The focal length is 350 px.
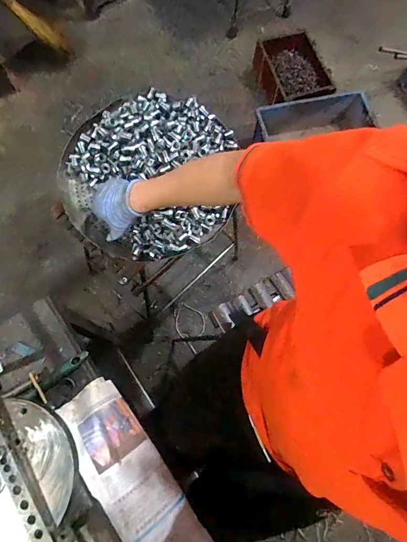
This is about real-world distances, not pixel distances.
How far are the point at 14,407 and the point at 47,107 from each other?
1664mm

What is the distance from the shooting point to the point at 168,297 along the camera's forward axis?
1359 millimetres

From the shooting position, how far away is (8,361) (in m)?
0.597

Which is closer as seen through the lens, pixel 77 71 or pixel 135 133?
pixel 135 133

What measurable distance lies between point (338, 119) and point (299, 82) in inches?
10.09

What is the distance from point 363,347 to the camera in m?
0.233

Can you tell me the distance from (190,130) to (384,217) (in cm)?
58.5

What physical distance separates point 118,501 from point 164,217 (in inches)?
19.06

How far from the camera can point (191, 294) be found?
4.557 ft

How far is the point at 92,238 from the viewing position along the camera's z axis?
710 mm

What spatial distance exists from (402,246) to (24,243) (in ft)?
4.856

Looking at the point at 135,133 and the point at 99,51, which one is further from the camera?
the point at 99,51

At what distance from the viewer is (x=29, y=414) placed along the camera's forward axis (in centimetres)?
44.9

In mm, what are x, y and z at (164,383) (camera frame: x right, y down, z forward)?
(-146, 421, 1301)

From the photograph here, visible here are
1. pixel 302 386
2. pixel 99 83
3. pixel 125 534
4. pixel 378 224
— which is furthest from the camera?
pixel 99 83

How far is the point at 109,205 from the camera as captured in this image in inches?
23.64

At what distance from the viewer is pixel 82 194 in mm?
755

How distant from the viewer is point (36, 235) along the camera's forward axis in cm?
145.3

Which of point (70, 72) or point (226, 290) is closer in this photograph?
point (226, 290)

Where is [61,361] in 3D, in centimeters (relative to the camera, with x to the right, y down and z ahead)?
(-24.7, 15.8, 60.2)

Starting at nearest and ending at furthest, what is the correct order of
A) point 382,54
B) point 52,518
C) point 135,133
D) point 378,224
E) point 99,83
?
point 378,224 → point 52,518 → point 135,133 → point 382,54 → point 99,83

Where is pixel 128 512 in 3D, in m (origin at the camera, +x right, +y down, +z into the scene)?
(-0.111, 0.358, 0.515)

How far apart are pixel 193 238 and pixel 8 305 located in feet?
3.245
